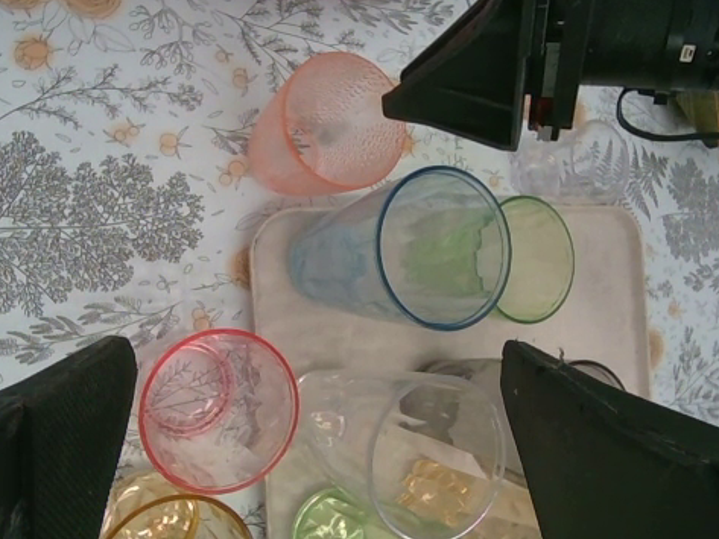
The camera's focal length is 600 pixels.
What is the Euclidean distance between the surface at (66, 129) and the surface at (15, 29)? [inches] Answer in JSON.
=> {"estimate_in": 2.5}
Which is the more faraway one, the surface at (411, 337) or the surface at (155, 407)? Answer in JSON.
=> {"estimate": "surface at (411, 337)"}
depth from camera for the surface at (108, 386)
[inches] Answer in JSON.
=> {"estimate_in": 5.0}
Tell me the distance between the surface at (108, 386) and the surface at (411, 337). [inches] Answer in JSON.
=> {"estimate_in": 13.5}
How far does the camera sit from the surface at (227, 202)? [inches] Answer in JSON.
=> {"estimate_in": 15.5}
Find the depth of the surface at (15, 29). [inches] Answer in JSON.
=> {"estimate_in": 13.2}
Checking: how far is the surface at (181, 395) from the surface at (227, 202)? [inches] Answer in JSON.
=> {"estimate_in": 5.1}
